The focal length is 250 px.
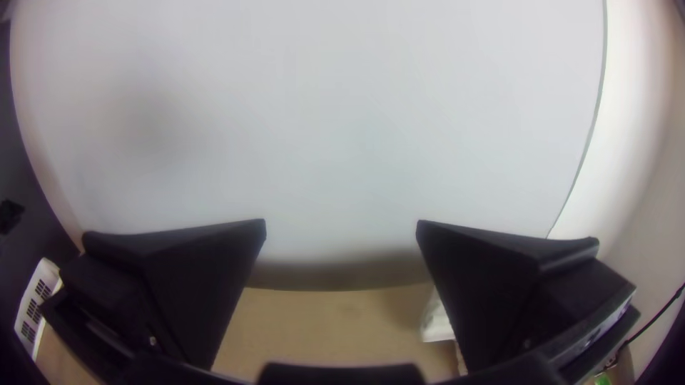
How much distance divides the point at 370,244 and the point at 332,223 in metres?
0.106

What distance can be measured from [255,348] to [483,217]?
52.6 centimetres

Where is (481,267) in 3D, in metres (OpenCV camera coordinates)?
(0.041, 0.031, 0.059)

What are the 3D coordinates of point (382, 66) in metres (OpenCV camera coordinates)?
(0.056, -0.137, 0.325)

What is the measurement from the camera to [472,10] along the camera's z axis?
0.891 ft

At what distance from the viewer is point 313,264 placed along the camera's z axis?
0.548m

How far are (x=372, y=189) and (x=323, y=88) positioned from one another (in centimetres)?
19.8

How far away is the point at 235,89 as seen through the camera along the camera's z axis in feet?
1.108

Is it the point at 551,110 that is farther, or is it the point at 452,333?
the point at 551,110

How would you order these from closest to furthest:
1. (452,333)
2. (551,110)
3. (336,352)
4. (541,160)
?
1. (452,333)
2. (336,352)
3. (551,110)
4. (541,160)

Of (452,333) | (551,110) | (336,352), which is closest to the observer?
(452,333)

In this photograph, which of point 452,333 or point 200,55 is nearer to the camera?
point 452,333

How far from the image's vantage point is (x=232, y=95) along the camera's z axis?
34.3 centimetres

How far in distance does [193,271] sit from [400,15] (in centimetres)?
34.9

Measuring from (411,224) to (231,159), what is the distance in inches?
14.61

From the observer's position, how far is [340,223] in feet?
1.568

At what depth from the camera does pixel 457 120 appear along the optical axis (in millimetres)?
367

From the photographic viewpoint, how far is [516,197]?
1.484 ft

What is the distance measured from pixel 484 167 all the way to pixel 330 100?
0.311m

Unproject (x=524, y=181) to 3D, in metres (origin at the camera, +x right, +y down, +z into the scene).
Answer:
(0.396, 0.039, 0.430)

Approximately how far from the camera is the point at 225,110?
355 mm

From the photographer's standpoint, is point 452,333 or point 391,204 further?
point 391,204

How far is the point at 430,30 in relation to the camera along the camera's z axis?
0.965ft
